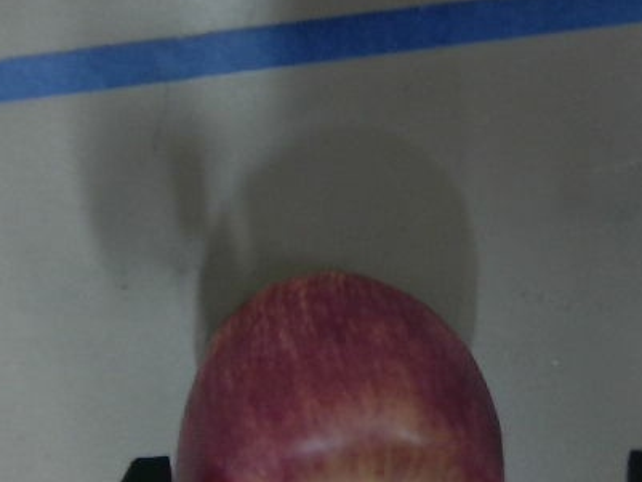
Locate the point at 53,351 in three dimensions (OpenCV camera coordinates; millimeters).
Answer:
(-72, 30, 204)

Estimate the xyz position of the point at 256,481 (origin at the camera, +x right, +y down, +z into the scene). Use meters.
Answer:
(-0.013, 0.047, 0.149)

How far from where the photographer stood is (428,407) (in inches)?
6.07

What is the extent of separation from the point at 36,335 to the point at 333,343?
0.09m

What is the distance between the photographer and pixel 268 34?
0.557 ft

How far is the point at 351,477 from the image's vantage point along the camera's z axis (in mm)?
147

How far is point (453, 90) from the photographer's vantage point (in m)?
0.18

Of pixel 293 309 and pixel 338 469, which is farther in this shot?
pixel 293 309

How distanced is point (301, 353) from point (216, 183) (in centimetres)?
5.1

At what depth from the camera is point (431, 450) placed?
0.15 metres

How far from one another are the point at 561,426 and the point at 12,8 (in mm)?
184

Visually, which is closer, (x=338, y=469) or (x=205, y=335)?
(x=338, y=469)

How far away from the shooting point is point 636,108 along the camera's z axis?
0.18 meters

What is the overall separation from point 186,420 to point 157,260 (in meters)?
0.04

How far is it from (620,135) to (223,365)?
0.368ft

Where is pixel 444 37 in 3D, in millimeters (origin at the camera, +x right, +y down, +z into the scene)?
(29, -48, 171)

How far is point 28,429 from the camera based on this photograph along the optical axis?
8.41 inches

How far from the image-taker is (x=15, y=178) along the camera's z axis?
183 mm

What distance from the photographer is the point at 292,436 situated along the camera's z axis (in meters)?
0.15

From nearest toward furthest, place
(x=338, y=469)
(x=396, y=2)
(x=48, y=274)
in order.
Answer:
(x=338, y=469) < (x=396, y=2) < (x=48, y=274)

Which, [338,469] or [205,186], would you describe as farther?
[205,186]

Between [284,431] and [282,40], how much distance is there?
8.7cm

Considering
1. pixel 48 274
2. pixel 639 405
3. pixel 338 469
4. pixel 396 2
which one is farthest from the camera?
pixel 639 405
